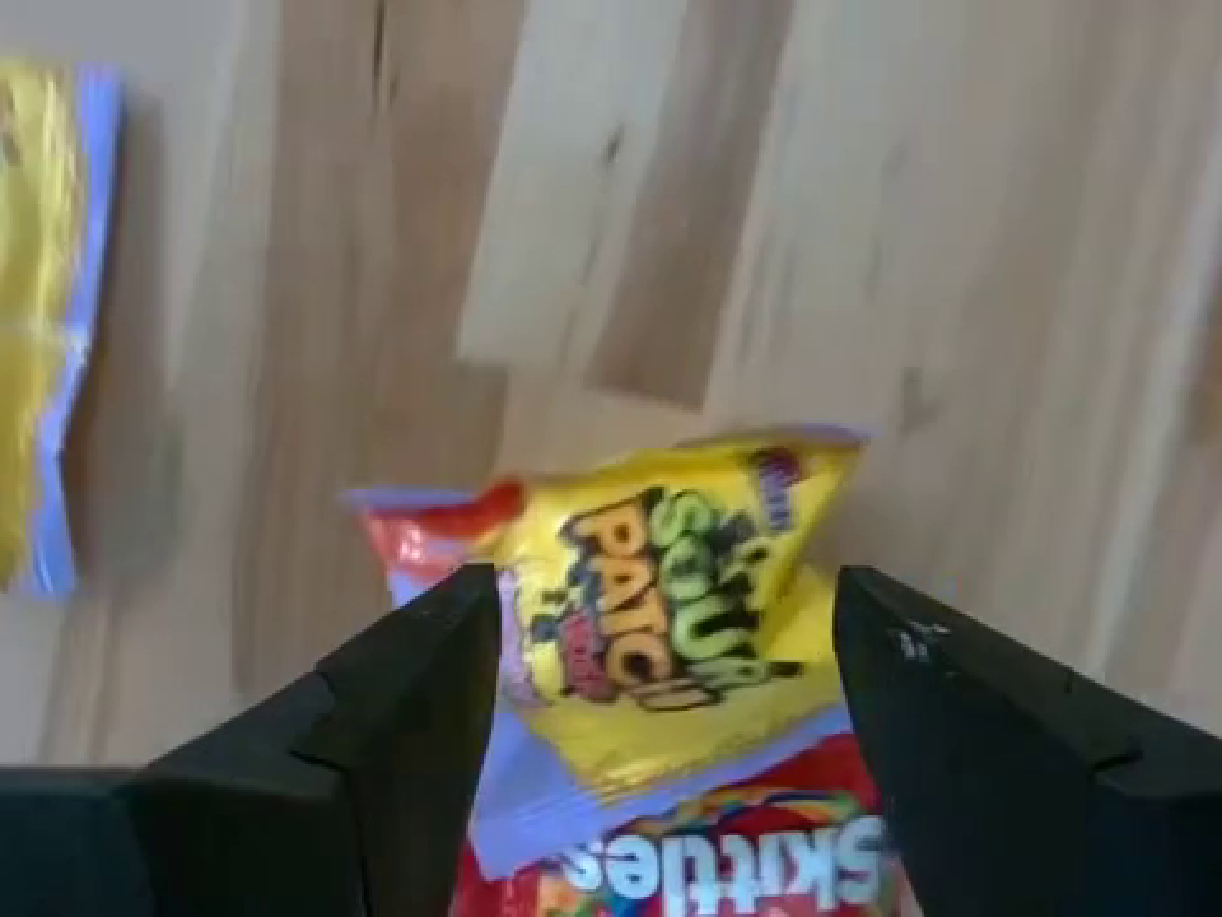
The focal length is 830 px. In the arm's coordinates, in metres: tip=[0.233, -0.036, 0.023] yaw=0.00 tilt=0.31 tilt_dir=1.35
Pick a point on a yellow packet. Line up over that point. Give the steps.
Yellow packet: pixel (660, 599)
Where the gripper would land: (664, 592)
Offset right in the image ≈ 0.000 m
Offset up in the image ≈ -0.001 m
Image right, in the arm's axes = (cos(yaw), sin(yaw)) = (cos(0.00), sin(0.00)) = (1.000, 0.000)
Image up, in the arm's axes = (-sin(yaw), cos(yaw)) = (0.000, 1.000)
Move = offset right × image right + offset up × image up = 0.000 × (1.000, 0.000) + (-0.001) × (0.000, 1.000) = (0.000, -0.001) m
Target = tip + move = (0.233, -0.036) + (0.000, -0.001) = (0.233, -0.037) m
Length of the move = √(0.000² + (-0.001)²) = 0.001 m
Lined up before moving (within 0.02 m)? 0.001 < 0.02, so yes
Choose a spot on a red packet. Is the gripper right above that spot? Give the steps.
Red packet: pixel (737, 854)
Where the gripper would land: (664, 592)
Offset right in the image ≈ 0.014 m
Offset up in the image ≈ -0.046 m
Image right, in the arm's axes = (cos(yaw), sin(yaw)) = (cos(0.00), sin(0.00)) = (1.000, 0.000)
Image up, in the arm's axes = (-sin(yaw), cos(yaw)) = (0.000, 1.000)
Move = offset right × image right + offset up × image up = 0.014 × (1.000, 0.000) + (-0.046) × (0.000, 1.000) = (0.014, -0.046) m
Target = tip + move = (0.233, -0.036) + (0.014, -0.046) = (0.247, -0.082) m
Length of the move = √(0.014² + (-0.046)²) = 0.048 m
Lined up (within 0.02 m)? 0.048 ≥ 0.02, so no
